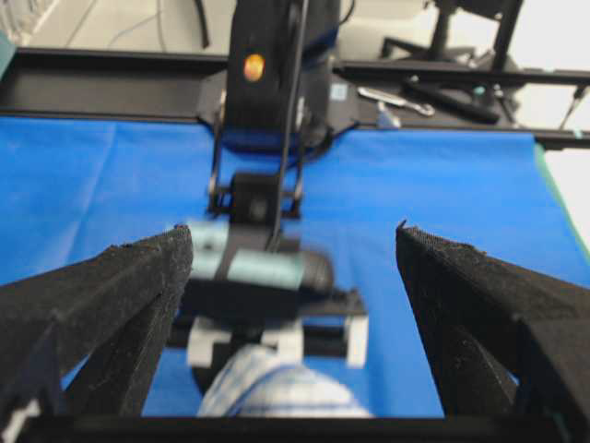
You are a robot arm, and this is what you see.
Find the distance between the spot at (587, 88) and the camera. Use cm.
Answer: Its depth is about 89.0 cm.
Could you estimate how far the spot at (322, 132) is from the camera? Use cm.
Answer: Somewhere near 70.9 cm.
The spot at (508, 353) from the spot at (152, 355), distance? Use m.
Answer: roughly 0.080 m
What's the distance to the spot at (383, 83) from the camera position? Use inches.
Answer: 34.4 in or so.
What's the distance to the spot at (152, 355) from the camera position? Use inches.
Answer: Roughly 5.4 in.
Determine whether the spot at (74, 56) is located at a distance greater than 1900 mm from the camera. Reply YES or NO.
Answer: NO
